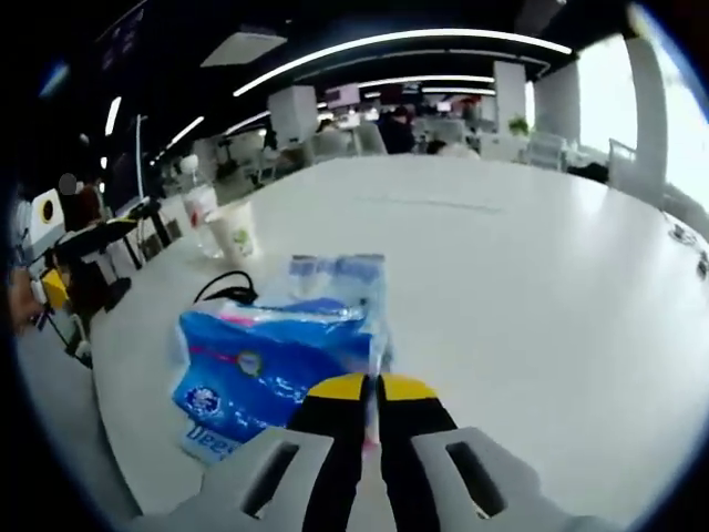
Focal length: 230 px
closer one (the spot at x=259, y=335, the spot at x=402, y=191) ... the spot at x=259, y=335
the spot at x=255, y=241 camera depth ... 30.6 cm
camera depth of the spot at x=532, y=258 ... 23.7 cm
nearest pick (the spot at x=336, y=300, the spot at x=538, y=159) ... the spot at x=336, y=300
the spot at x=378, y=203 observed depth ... 43.0 cm
